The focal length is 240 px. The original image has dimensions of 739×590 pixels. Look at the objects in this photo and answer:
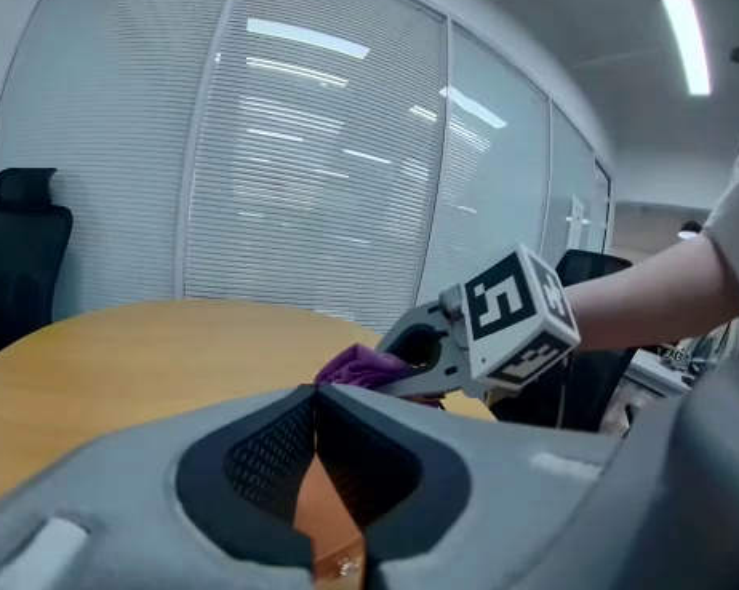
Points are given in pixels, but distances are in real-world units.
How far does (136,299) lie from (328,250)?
0.87 m

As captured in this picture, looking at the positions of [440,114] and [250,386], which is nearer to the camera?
[250,386]

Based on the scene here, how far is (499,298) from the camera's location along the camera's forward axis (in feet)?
0.56

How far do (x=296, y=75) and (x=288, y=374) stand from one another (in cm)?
110.7

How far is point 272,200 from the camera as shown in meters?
0.85

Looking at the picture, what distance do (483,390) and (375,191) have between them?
3.312ft

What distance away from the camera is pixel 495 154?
131.0cm

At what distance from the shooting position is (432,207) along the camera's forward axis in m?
1.20

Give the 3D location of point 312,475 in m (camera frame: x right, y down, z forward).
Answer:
(-0.049, 0.185, 0.215)

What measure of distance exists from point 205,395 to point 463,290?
0.42m

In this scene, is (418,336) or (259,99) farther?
(259,99)

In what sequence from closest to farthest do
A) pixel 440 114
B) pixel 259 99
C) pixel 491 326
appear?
pixel 491 326, pixel 259 99, pixel 440 114

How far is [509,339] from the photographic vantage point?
152 millimetres

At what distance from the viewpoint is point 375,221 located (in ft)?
3.54

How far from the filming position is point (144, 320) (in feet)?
1.55

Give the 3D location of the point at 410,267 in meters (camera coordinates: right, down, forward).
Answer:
(0.210, -0.137, 1.242)

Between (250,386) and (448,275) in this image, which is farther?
(448,275)

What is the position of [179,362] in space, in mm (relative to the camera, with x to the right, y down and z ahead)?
(-374, 149, 393)

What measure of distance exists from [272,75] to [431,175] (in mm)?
870

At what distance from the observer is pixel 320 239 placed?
991 millimetres

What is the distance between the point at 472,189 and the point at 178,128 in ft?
4.86

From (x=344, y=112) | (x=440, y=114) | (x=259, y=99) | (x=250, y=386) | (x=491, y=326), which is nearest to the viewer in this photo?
(x=491, y=326)

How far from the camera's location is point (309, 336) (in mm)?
671
